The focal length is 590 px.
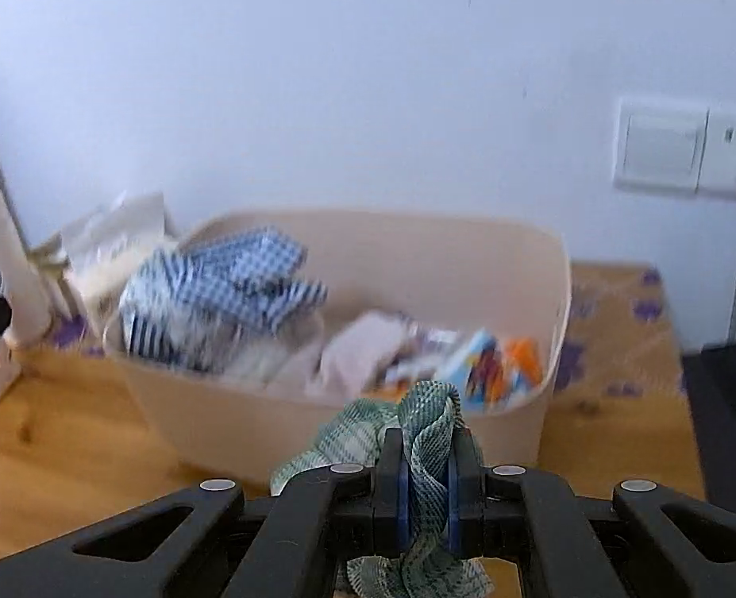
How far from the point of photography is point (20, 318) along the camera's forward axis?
22.61 inches

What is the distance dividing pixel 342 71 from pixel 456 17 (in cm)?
12.2

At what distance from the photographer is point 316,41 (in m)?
0.529

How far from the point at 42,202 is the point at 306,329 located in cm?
53.5

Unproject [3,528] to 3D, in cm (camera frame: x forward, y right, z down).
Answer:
(38.6, -29.8, 18.0)

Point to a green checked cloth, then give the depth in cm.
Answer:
(425, 434), 12.1 cm

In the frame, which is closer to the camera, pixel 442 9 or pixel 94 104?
pixel 442 9

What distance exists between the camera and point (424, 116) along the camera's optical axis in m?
0.547

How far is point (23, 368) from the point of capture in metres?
0.557

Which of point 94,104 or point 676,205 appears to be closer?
point 676,205

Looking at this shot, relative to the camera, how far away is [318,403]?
30.2 centimetres

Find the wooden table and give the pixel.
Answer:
[28, 465]

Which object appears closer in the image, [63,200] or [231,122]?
[231,122]

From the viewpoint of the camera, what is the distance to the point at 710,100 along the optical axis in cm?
45.9

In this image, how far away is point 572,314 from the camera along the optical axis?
1.697ft

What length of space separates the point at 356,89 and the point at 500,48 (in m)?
0.143

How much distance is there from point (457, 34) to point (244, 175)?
27.5 cm

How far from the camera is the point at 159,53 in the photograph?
57.2 centimetres

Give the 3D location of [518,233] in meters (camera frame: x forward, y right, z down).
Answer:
(0.430, 0.111, -0.049)
